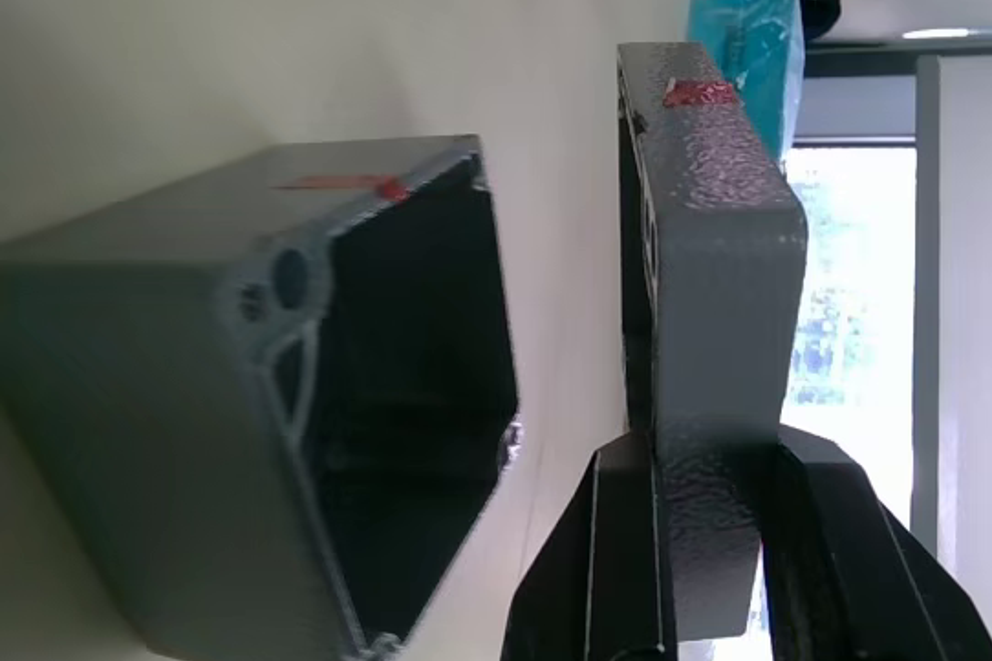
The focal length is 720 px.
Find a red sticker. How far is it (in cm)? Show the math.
Position in the image: (685, 94)
Endpoints: (665, 94), (736, 94)
Apparent size = 736 - 665 = 71 px
True size ≈ 1.1 cm
Depth = focal length · true size / apparent size = 720 · 1.1 / 71 = 11.2 cm
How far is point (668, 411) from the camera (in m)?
0.085
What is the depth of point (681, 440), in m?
0.088
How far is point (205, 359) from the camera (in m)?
0.082
